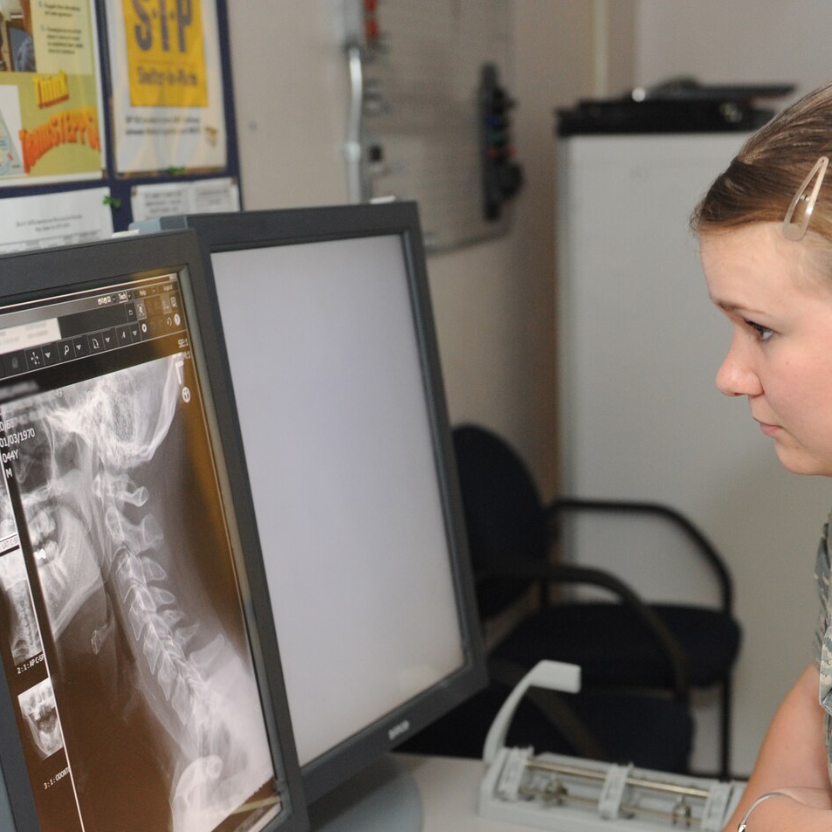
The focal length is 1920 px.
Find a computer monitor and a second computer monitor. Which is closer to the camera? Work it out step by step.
Computer monitor: pixel (52, 646), depth ≈ 107.8 cm
Second computer monitor: pixel (346, 475), depth ≈ 149.9 cm
Compare the depths: 107.8 < 149.9
Answer: computer monitor
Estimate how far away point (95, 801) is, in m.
1.113
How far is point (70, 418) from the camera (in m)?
1.110
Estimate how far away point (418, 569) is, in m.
1.605
